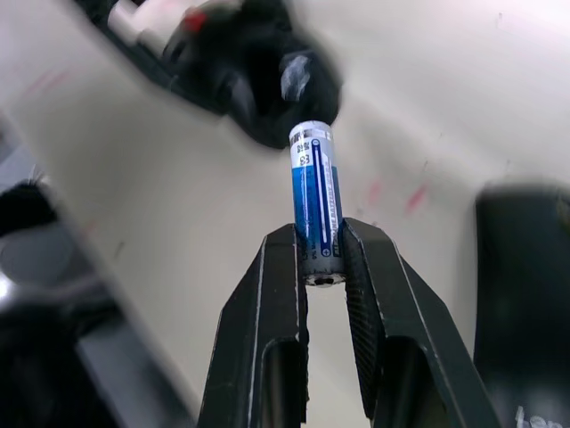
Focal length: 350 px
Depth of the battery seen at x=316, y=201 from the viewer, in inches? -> About 3.9 inches
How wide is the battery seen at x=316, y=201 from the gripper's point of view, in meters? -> About 0.013 meters
